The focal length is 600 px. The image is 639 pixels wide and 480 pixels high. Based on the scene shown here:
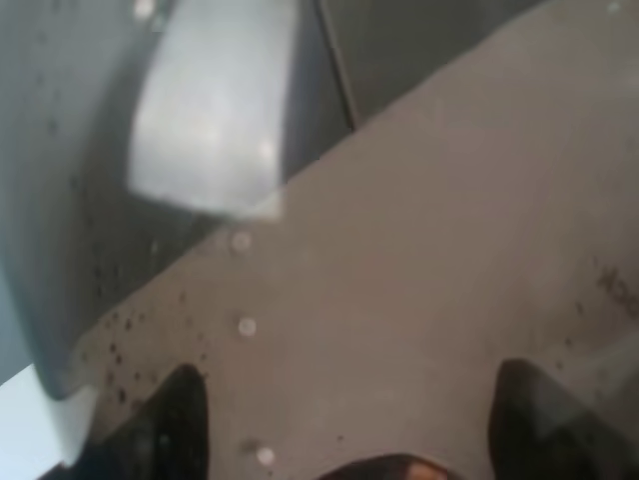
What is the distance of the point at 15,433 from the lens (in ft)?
0.94

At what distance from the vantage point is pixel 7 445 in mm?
283

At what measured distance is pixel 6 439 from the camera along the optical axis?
28.6 centimetres

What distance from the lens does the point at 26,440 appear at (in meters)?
0.28

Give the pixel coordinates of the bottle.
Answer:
[387, 469]
